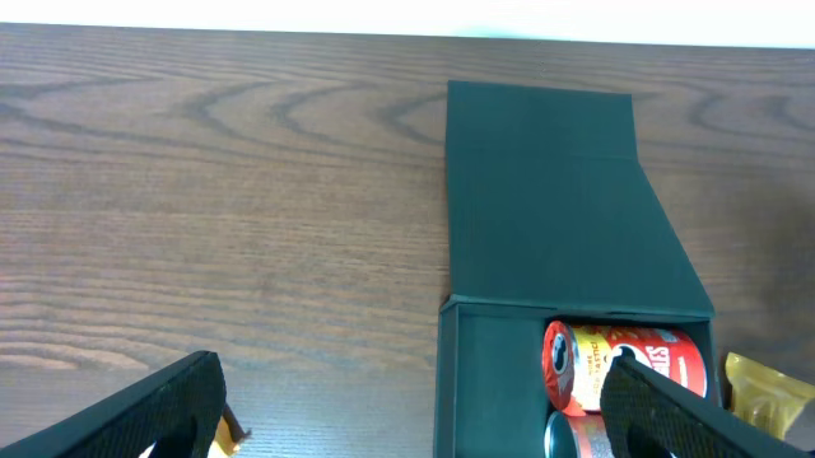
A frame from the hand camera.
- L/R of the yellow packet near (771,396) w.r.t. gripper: right
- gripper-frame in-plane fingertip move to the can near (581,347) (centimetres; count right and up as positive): (13, -14)
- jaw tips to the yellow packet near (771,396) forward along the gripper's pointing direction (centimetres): 20
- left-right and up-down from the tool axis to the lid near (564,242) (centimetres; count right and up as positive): (13, -9)
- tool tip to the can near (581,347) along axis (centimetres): 17
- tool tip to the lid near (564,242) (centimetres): 28
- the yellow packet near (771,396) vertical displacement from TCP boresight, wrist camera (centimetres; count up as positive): -23
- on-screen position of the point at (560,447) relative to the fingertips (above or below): below
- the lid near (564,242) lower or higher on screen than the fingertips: higher
